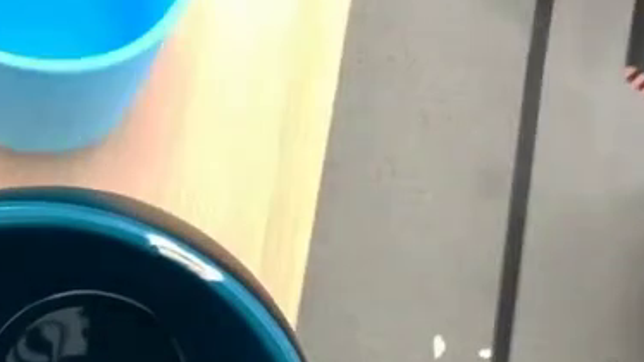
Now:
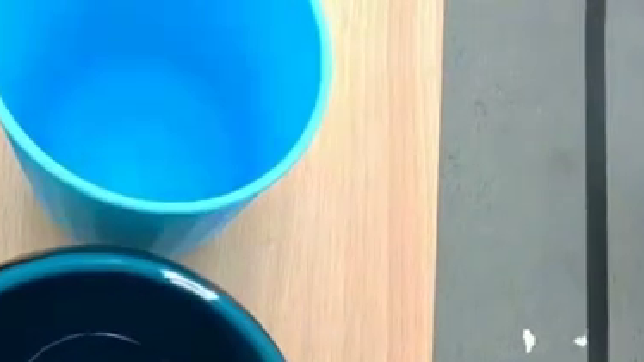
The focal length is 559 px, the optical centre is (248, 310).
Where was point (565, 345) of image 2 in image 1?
[470, 356]
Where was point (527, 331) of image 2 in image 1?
[438, 339]
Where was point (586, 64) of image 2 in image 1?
[523, 95]
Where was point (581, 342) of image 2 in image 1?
[485, 354]
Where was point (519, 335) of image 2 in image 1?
[429, 341]
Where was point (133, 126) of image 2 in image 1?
[17, 31]
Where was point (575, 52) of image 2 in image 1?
[515, 82]
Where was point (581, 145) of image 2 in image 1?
[509, 170]
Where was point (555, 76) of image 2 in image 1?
[494, 101]
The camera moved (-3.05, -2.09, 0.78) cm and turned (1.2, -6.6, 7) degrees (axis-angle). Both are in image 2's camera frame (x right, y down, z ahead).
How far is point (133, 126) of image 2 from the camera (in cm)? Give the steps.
In image 1: (17, 31)
Lens distortion: small
Without the rotation = (17, 31) rotated by (-1.2, 6.6, -7) degrees = (62, 82)
Disparity in x = 62 - 133 = -71 px
Pixels from centre = 62 - 248 = -186 px
Depth = (focal length × move right - pixels from centre × move ahead) / disparity = (559 × (-3.05) - (-186) × 0.78) / (-71) = (-1704.95 - (-145.08)) / (-71) = -1559.87 / (-71) = 22.0 cm
